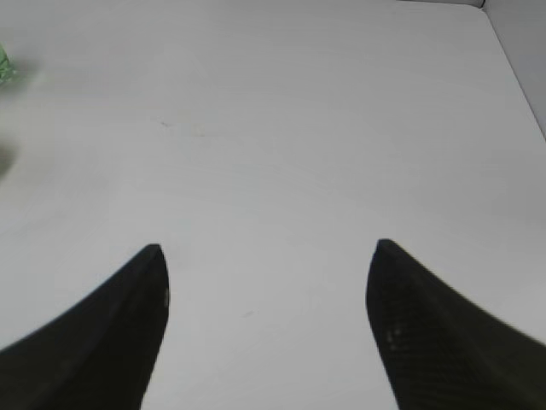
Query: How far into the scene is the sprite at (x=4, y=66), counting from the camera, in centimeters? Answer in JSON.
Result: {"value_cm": 48.4}
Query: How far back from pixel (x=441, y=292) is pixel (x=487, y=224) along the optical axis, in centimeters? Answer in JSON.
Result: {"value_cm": 28.8}
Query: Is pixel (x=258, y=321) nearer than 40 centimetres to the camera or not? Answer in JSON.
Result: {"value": true}
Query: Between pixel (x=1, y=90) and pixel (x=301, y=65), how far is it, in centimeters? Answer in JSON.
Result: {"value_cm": 34.5}
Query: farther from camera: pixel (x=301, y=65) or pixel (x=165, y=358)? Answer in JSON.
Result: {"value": "pixel (x=301, y=65)"}
